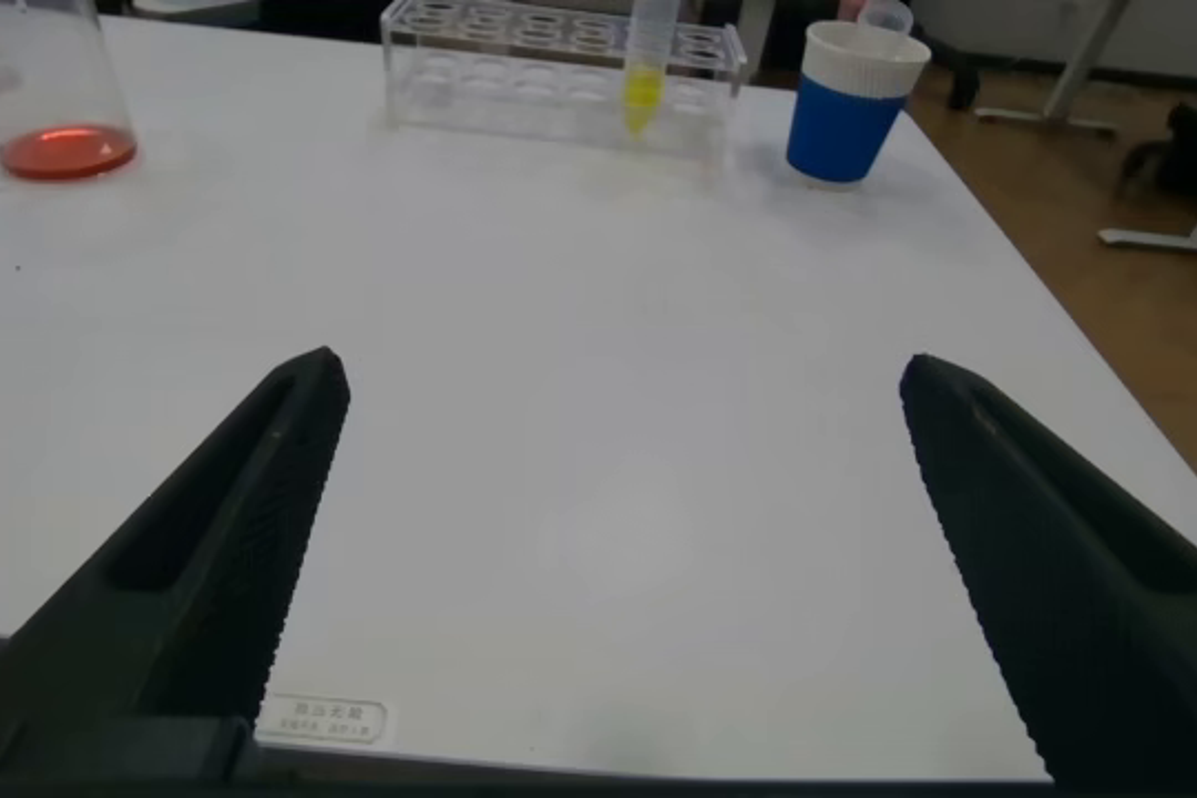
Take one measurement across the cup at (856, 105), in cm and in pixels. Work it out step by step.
Actual span ≈ 6.2 cm
Endpoints: (798, 96), (897, 112)
Span in the image = sqrt((897 - 798)^2 + (112 - 96)^2) = 100 px
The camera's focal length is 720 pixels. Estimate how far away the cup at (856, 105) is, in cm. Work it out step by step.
Distance from the camera = focal length * actual span / span in the image = 720 * 6.2 / 100 = 44.6 cm
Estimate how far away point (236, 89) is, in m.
0.53
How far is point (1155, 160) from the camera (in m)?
2.48
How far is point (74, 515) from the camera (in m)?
0.26
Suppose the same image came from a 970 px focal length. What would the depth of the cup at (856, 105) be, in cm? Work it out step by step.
Distance from the camera = focal length * actual span / span in the image = 970 * 6.2 / 100 = 60.1 cm
